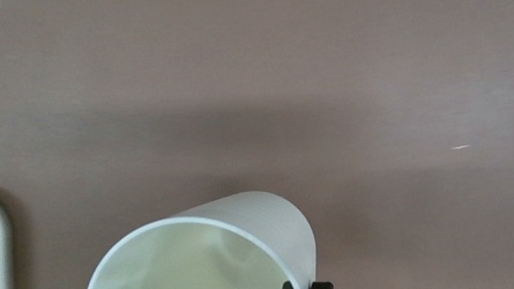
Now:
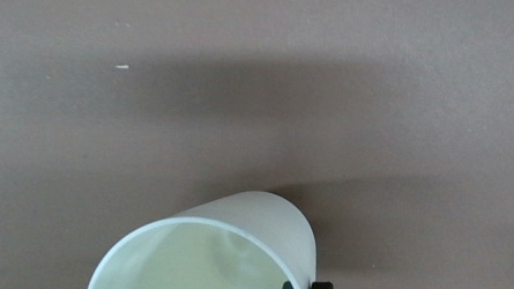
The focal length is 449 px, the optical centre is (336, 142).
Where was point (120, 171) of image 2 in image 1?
[461, 224]
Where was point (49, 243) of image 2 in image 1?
[402, 283]
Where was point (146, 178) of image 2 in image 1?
[481, 228]
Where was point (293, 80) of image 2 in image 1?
out of view
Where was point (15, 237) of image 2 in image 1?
[376, 280]
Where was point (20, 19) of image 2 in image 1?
[386, 114]
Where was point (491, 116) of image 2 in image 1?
out of view
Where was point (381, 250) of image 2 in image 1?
out of view
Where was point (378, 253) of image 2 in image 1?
out of view
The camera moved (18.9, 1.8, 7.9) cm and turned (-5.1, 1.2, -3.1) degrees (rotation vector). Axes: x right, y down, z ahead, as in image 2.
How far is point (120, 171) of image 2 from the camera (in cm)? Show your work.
Match in image 1: (461, 224)
Lens distortion: small
With the camera's turn undone = (461, 224) rotated by (5.1, -1.2, 3.1) degrees = (446, 189)
Shift in x = 446 - 120 = 326 px
Pixels from centre = 446 - 336 = 110 px
Depth = (focal length * move right - pixels from centre * move ahead) / shift = (449 * 18.9 - 110 * 7.9) / 326 = (8486.1 - 869) / 326 = 7617.1 / 326 = 23.4 cm
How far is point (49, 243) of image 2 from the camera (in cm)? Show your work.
Match in image 1: (402, 283)
Lens distortion: small
With the camera's turn undone = (402, 283) rotated by (5.1, -1.2, 3.1) degrees = (385, 243)
Shift in x = 385 - 49 = 336 px
Pixels from centre = 385 - 336 = 49 px
Depth = (focal length * move right - pixels from centre * move ahead) / shift = (449 * 18.9 - 49 * 7.9) / 336 = (8486.1 - 387.1) / 336 = 8099 / 336 = 24.1 cm
